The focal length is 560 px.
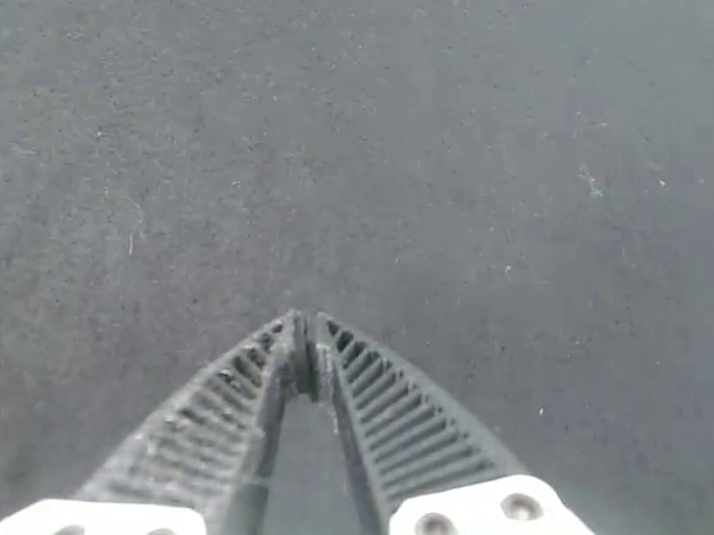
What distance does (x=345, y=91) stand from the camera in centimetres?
20.9

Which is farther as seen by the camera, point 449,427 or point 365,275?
point 365,275

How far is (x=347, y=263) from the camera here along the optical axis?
0.188 meters

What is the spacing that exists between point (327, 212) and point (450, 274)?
4.7 cm

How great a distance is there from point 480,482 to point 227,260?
12.2cm

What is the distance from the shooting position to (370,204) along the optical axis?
19.5 centimetres

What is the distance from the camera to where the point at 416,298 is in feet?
0.611

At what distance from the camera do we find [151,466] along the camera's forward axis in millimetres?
84

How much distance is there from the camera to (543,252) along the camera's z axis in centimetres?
19.6

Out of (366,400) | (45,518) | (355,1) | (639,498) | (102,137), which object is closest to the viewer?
(45,518)

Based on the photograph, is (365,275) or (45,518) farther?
(365,275)

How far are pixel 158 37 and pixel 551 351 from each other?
0.181m

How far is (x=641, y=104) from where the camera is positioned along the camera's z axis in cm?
22.1

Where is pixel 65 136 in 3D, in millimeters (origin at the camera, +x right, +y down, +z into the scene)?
(-100, -45, 192)

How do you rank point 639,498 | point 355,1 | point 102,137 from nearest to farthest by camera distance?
point 639,498 < point 102,137 < point 355,1

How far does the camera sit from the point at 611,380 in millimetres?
184

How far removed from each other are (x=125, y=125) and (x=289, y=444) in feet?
0.403

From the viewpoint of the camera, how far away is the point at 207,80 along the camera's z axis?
205mm

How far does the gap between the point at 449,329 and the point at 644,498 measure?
3.02 inches

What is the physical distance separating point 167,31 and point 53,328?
11.6 centimetres

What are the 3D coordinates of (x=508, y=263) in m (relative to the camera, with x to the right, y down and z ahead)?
(0.052, -0.002, 0.194)

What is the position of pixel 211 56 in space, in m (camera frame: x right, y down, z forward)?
(-0.054, -0.079, 0.208)

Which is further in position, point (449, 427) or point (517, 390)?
point (517, 390)
